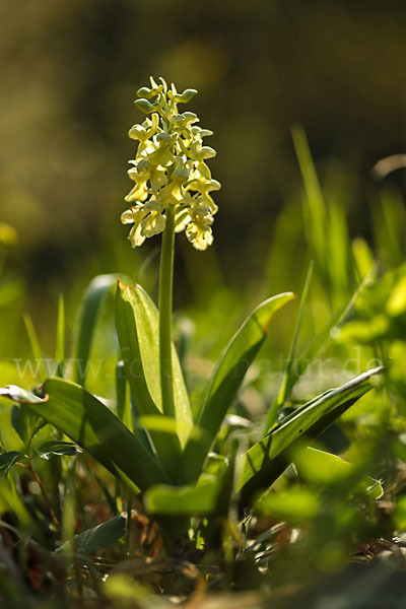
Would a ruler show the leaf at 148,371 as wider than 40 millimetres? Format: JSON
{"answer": false}

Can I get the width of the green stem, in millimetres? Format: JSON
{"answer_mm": 4}

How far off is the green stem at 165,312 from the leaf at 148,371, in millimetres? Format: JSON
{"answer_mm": 29}

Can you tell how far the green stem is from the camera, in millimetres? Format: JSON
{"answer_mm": 420}

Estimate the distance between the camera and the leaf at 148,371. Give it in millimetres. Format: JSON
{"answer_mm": 427}

